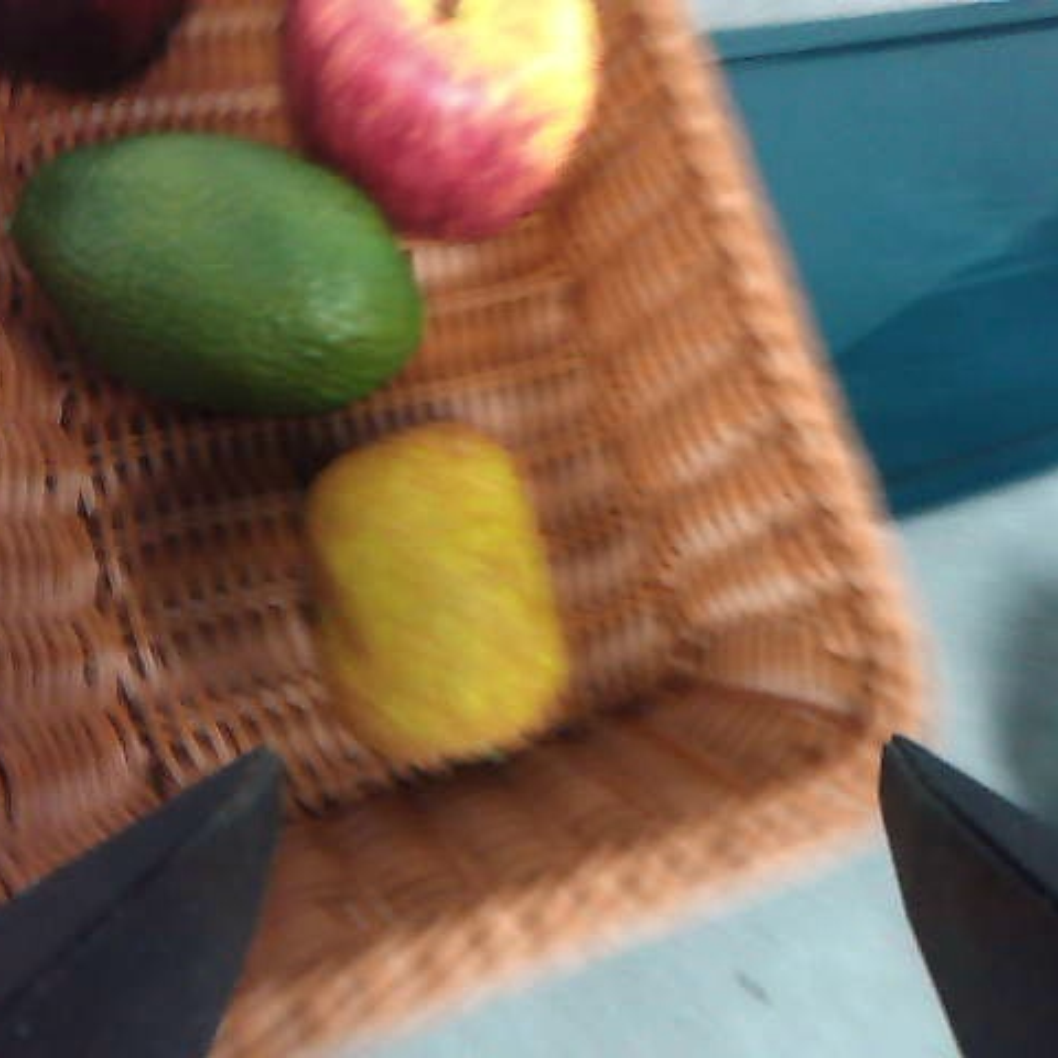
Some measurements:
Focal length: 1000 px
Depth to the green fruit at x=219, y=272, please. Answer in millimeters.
Estimated at 199 mm.
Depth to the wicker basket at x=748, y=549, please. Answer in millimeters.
Estimated at 241 mm.
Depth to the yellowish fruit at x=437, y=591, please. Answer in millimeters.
Estimated at 199 mm.
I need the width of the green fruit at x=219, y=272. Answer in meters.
Maybe 0.056 m.
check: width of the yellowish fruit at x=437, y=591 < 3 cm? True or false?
false
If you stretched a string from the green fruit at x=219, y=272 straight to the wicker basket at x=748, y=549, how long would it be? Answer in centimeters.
It comes to 13.2 cm.
